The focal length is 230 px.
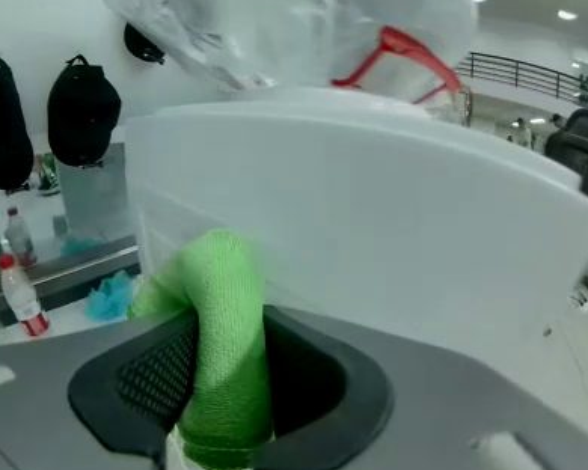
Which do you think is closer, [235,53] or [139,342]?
[139,342]

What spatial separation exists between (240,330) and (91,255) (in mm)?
723

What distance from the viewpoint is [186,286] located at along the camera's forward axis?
100 mm

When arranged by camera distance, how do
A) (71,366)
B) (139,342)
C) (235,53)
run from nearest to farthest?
(71,366) < (139,342) < (235,53)

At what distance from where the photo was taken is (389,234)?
7.6cm

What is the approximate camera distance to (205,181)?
108 mm

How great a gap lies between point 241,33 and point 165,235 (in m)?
0.156

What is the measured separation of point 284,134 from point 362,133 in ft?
0.092

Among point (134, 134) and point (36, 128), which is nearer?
point (134, 134)

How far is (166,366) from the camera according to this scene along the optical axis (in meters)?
0.073

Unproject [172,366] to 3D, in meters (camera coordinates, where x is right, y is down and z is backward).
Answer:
(-0.044, 0.054, -0.077)

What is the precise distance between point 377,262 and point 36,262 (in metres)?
0.847

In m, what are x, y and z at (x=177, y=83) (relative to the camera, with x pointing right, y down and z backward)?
(-0.322, -0.441, -0.510)

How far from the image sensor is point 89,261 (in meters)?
0.502

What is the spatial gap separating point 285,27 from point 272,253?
0.431 ft

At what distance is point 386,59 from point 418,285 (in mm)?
121

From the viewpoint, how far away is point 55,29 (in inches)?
7.17

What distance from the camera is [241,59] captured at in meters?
0.129

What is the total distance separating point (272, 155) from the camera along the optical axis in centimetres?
8.5

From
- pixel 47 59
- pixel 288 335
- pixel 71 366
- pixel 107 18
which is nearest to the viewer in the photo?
pixel 71 366

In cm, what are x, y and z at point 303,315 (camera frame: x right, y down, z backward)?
(0.5, 3.7, -10.5)

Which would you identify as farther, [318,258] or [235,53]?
[235,53]

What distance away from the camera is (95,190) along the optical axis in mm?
500
